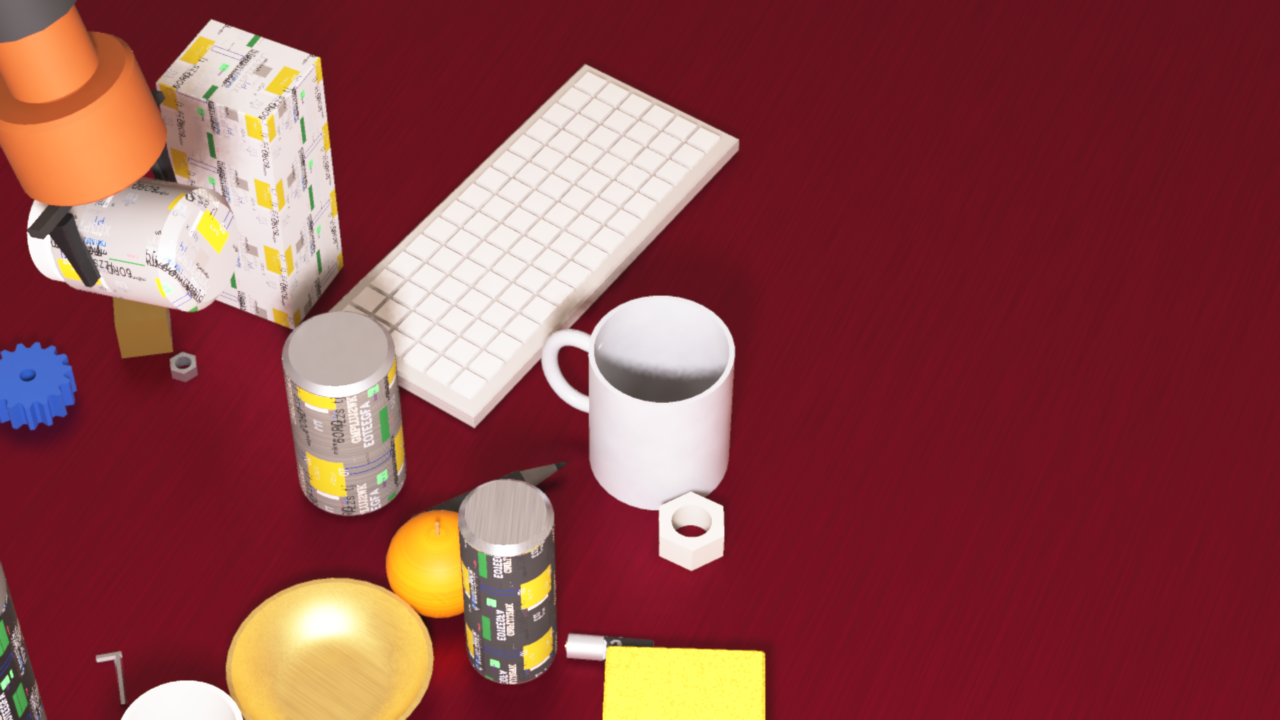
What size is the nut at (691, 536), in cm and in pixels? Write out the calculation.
Actual span ≈ 4.9 cm
Endpoints: (691, 492), (691, 570)
Apparent span = 570 − 492 = 78 px
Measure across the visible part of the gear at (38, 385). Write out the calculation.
Actual span ≈ 5.3 cm
Endpoints: (38, 342), (38, 422)
Apparent span = 422 − 342 = 80 px
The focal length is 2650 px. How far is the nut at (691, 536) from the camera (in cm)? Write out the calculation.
Distance = focal length × actual span ÷ apparent span = 2650 × 4.9 ÷ 78 = 166.5 cm
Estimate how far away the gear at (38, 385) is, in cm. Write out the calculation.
Distance = focal length × actual span ÷ apparent span = 2650 × 5.3 ÷ 80 = 175.6 cm
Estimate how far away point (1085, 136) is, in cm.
184.1
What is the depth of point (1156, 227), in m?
1.786
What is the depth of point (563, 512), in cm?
162.5
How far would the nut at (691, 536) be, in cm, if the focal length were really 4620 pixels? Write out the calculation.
Distance = focal length × actual span ÷ apparent span = 4620 × 4.9 ÷ 78 = 290.2 cm
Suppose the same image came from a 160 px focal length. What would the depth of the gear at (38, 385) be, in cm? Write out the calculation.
Distance = focal length × actual span ÷ apparent span = 160 × 5.3 ÷ 80 = 10.6 cm
